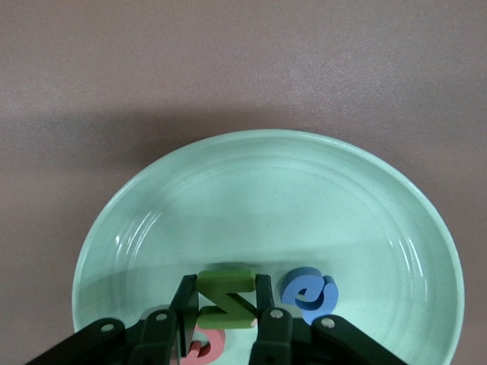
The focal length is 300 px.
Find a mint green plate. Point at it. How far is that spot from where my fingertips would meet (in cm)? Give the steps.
Where the fingertips would meet: at (225, 290), depth ~ 16.4 cm
Mint green plate: at (269, 201), depth ~ 15.8 cm
Forward = object depth - fingertip depth = 15.8 - 16.4 = -0.6 cm
Right of the fingertips ~ 2.4 cm
Down from the fingertips ~ -5.0 cm
Total distance = sqrt(forward**2 + right**2 + down**2) = sqrt((-0.6)**2 + 2.4**2 + (-5.0)**2) = 5.6 cm
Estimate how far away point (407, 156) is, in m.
0.155
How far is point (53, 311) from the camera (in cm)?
17.8
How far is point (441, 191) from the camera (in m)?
0.159
